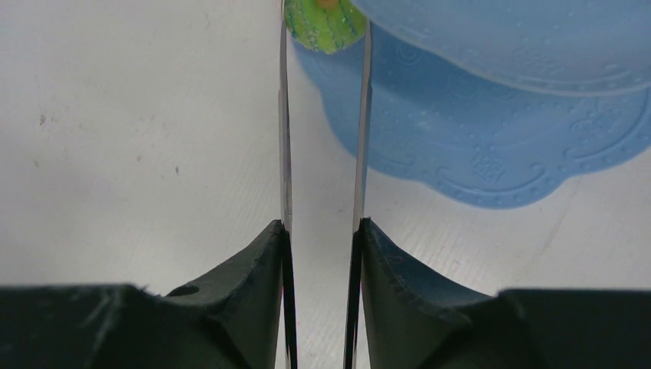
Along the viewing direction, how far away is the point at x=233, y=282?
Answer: Approximately 7.9 cm.
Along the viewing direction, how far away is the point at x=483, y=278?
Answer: Approximately 23.3 cm.
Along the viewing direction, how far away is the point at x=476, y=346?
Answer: Approximately 4.3 cm.
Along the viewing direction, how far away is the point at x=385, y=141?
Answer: Approximately 23.8 cm.
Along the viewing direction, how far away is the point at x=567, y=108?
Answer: Approximately 22.7 cm.
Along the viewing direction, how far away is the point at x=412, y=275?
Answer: Approximately 8.5 cm.
